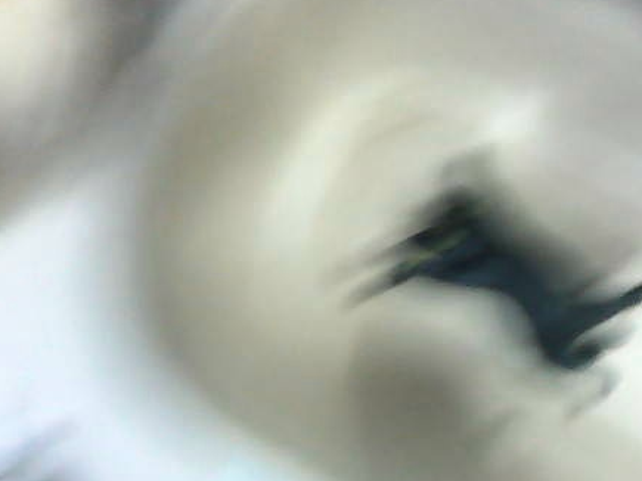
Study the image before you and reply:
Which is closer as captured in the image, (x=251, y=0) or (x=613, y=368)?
(x=251, y=0)

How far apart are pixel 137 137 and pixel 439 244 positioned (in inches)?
3.43

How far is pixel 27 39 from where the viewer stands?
7.69 inches

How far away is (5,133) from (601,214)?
0.163m

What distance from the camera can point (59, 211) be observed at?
0.198m

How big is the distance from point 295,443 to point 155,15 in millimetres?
121

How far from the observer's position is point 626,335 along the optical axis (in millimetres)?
160

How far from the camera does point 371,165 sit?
0.172m

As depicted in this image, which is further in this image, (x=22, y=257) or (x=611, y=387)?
(x=22, y=257)

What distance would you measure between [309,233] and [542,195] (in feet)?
0.197

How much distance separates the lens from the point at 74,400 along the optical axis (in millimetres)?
200

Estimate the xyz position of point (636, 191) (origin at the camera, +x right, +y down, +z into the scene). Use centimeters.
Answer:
(7.6, -1.2, 15.6)

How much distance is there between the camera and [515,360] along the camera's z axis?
16.7 centimetres

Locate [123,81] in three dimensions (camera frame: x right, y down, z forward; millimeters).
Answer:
(-53, -43, 189)

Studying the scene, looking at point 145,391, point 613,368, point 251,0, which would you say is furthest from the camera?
point 145,391

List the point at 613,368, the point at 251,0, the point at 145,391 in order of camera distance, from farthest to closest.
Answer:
1. the point at 145,391
2. the point at 613,368
3. the point at 251,0

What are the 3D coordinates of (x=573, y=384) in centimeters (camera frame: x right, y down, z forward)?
(6.4, 3.6, 16.4)

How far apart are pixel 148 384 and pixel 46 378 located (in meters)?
0.031

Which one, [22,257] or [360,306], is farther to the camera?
[22,257]

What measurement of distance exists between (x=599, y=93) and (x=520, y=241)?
1.57 inches

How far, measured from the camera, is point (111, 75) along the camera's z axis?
0.623ft

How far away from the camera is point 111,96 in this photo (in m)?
0.190

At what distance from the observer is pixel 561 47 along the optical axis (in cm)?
14.0
